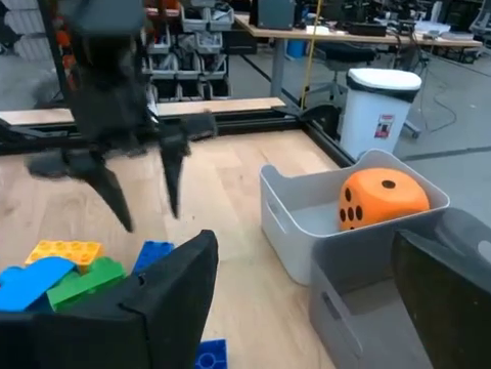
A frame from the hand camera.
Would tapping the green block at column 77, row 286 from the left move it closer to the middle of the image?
yes
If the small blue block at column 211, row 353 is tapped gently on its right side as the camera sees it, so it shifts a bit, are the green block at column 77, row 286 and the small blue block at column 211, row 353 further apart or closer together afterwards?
closer together
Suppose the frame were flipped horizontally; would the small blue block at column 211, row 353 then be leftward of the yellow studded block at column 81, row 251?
yes
